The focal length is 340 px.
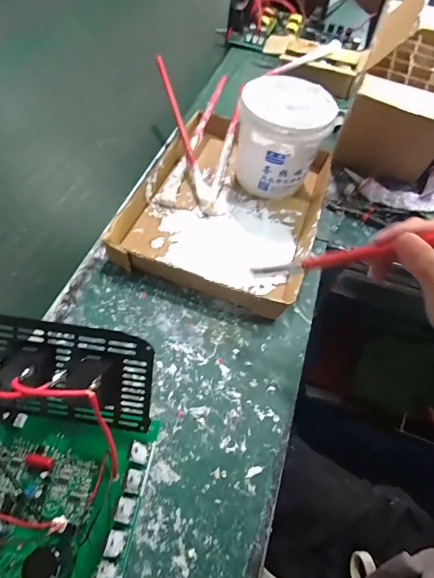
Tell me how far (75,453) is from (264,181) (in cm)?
39.6

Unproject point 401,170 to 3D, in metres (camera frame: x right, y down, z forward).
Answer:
(0.294, -0.189, 0.542)

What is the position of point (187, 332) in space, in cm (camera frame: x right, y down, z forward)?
(-3.3, 4.9, 38.1)

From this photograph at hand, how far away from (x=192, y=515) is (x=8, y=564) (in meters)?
0.143

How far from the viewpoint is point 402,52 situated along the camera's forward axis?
1.571ft

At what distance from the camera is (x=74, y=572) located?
0.848ft

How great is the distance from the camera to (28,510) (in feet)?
0.909

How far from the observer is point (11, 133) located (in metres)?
1.588

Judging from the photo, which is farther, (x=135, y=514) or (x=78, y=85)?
(x=78, y=85)

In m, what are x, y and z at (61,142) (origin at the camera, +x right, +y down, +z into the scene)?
(-0.797, -0.752, 1.748)

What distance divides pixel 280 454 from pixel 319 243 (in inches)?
10.87

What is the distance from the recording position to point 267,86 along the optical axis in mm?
473

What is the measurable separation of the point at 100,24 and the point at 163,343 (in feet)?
6.098

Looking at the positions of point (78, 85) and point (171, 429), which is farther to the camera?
point (78, 85)

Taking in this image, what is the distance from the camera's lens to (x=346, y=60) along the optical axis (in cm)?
67.6

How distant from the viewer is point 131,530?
28.0 cm

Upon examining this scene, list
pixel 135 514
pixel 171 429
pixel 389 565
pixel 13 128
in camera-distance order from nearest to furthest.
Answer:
pixel 135 514 → pixel 171 429 → pixel 389 565 → pixel 13 128

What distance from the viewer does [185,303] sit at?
0.402 metres

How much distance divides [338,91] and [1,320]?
2.308 ft

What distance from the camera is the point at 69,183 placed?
5.968ft

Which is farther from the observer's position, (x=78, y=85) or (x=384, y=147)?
(x=78, y=85)

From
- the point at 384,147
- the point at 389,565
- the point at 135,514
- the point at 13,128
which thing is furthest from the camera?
the point at 13,128

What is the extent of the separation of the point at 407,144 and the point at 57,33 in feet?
5.665
